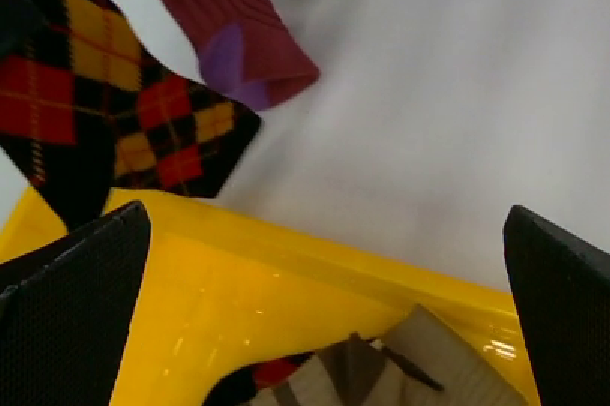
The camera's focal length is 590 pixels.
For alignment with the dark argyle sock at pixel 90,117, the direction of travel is left.
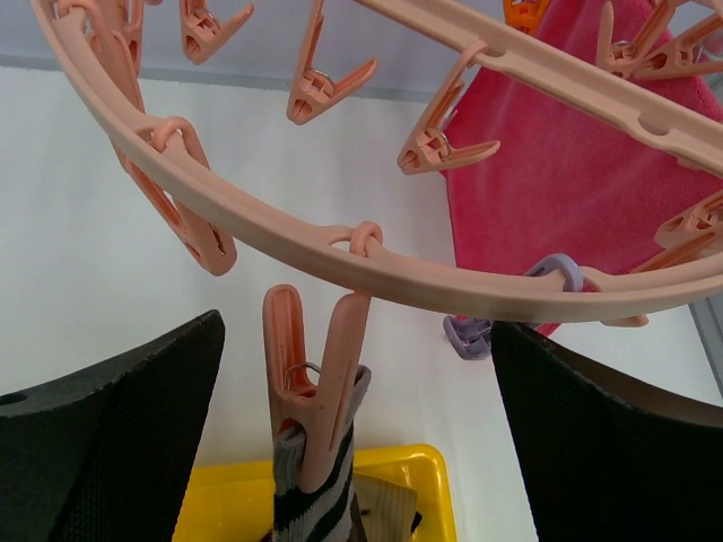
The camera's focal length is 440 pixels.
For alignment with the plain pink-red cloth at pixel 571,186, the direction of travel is right.
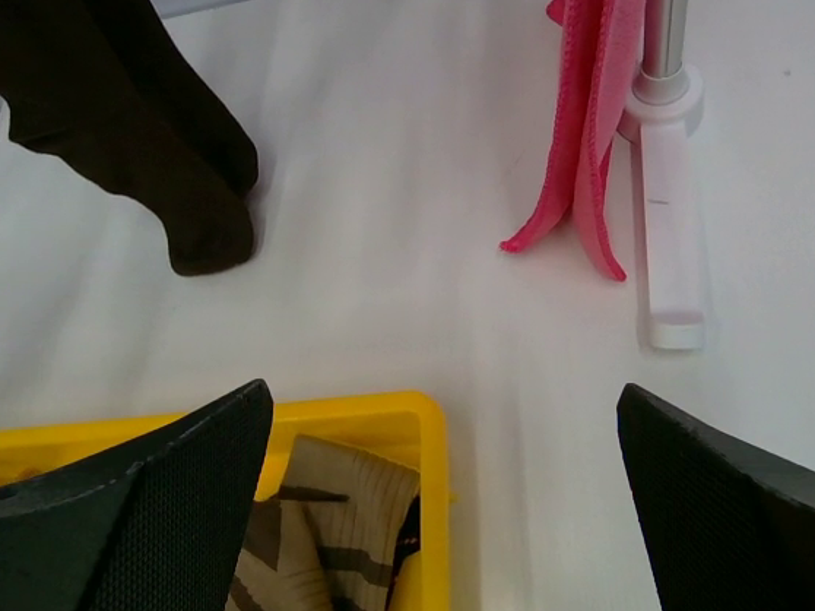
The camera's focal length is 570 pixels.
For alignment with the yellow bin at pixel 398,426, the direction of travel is left.
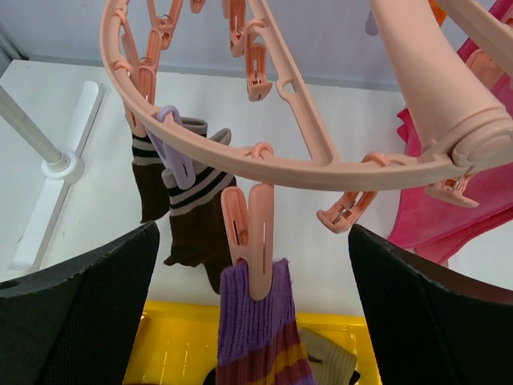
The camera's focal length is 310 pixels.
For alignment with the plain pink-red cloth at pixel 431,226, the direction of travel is right.
